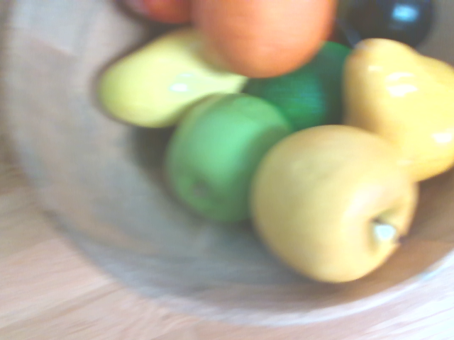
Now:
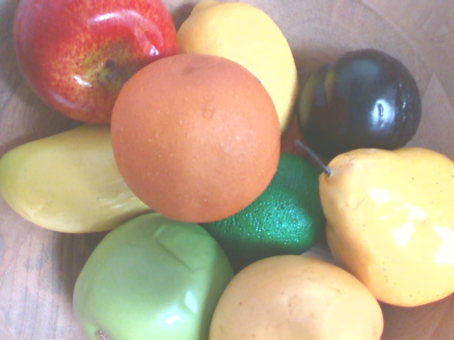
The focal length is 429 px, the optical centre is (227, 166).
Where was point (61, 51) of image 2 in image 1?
out of view
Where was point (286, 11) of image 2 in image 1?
out of view
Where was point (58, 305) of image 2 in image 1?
[139, 175]
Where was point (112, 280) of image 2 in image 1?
[192, 129]
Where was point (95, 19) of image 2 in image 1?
out of view
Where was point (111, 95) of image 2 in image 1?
out of view
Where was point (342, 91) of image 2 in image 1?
out of view
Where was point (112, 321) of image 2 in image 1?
[195, 157]
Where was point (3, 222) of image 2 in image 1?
[92, 107]
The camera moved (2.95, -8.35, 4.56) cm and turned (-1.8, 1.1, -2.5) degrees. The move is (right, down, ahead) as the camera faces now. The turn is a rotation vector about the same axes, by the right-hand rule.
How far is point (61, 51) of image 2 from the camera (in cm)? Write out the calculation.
In image 1: out of view, so can't triangulate
Depth ≈ 19.3 cm
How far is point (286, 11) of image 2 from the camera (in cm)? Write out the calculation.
In image 1: out of view, so can't triangulate
Depth ≈ 24.4 cm
